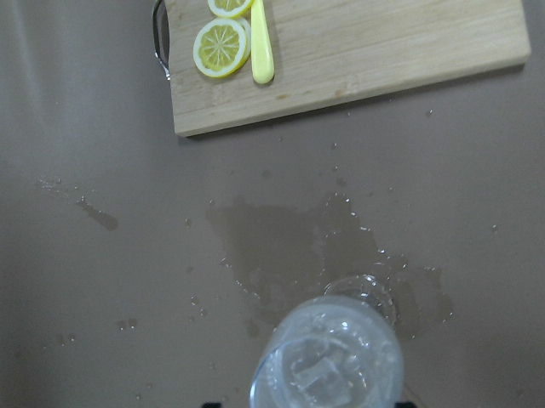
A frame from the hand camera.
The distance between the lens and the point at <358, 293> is 0.373 metres.
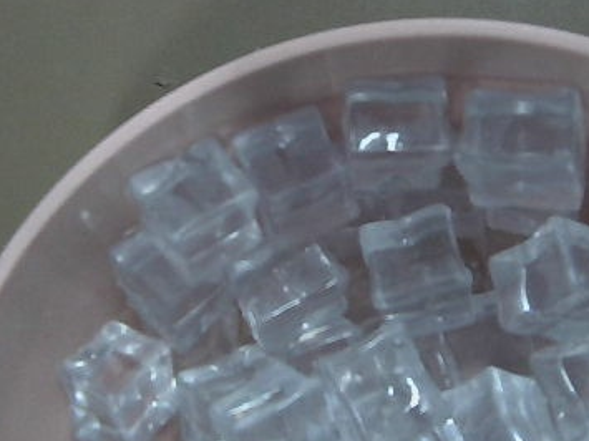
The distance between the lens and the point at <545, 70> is 0.149 metres.
